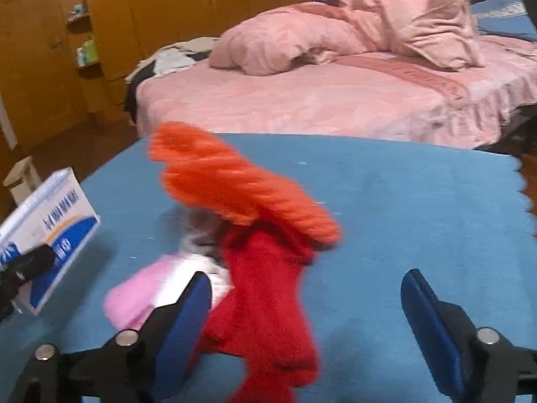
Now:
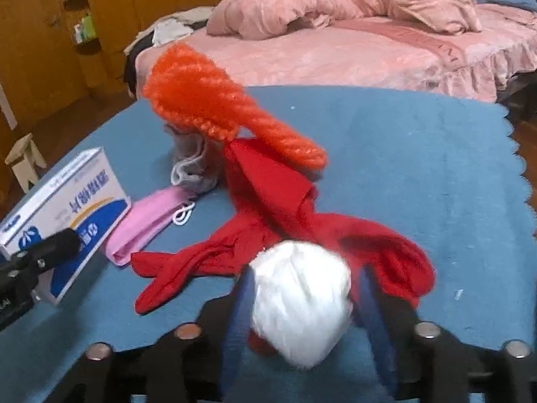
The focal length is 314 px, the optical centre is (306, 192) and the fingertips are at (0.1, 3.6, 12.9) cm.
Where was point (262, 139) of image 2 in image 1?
[272, 215]
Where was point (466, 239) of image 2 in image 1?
[481, 314]
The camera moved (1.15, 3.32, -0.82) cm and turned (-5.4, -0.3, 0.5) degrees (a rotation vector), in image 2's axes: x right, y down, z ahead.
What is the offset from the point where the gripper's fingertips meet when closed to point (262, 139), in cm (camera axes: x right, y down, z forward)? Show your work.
In image 1: (272, 215)
Lens distortion: small
Without the rotation = (272, 215) rotated by (5.4, 0.3, -0.5) degrees = (274, 186)
Shift in y = 186 - 139 = 47 px
Pixels from centre = 186 - 192 = -6 px
Depth = (focal length × move down - pixels from centre × move ahead) / shift = (314 × 3.32 - (-6) × (-0.82)) / 47 = (1042.48 - 4.92) / 47 = 1037.56 / 47 = 22.1 cm
Right of the camera = (x - centre x) × depth / focal length = (262 - 306) × 22.1 / 314 = -3.1 cm
Down from the camera = (y - centre y) × depth / focal length = (139 - 192) × 22.1 / 314 = -3.7 cm
Offset = (right, down, depth) - fingertips = (-3.1, -3.7, 22.1) - (0.1, 3.6, 12.9) = (-3.2, -7.3, 9.2) cm
Is that point where the fingertips would close? no
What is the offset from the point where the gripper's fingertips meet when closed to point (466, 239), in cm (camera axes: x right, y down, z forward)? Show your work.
In image 1: (481, 314)
Lens distortion: too large to triangulate
Estimated depth ≈ 19.3 cm
Right of the camera ≈ 10.9 cm
Down from the camera ≈ 3.2 cm
Offset = (right, down, depth) - fingertips = (10.9, 3.2, 19.3) - (0.1, 3.6, 12.9) = (10.8, -0.4, 6.4) cm
Is that point where the fingertips would close? no
